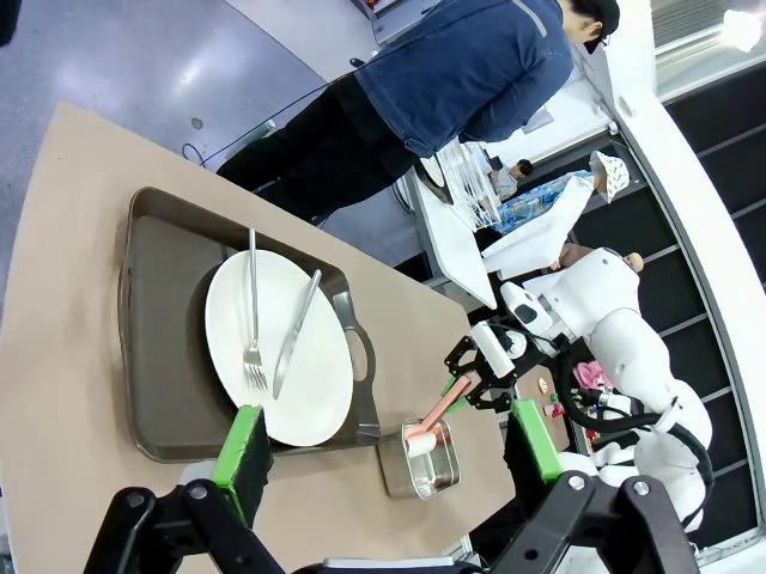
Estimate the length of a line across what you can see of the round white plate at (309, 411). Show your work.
True size ≈ 25.1 cm
Opposite edges: (232, 256), (324, 440)
Size in pixels = √((324 − 232)² + (440 − 256)²) = 206 px
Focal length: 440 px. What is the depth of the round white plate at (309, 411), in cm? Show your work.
Distance from the camera = focal length × true size / size in pixels = 440 × 25.1 / 206 = 53.6 cm
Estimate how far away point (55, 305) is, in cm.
30.4
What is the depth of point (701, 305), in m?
3.30
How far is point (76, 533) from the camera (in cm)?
24.0
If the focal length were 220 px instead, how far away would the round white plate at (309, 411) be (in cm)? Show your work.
Distance from the camera = focal length × true size / size in pixels = 220 × 25.1 / 206 = 26.8 cm
